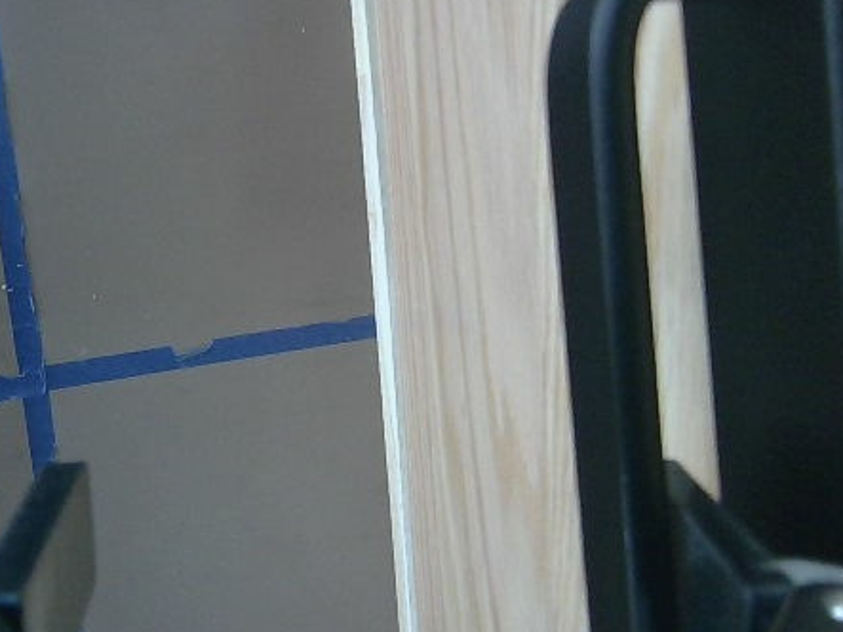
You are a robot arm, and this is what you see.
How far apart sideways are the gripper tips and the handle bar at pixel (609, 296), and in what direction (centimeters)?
Right by 3.5 cm
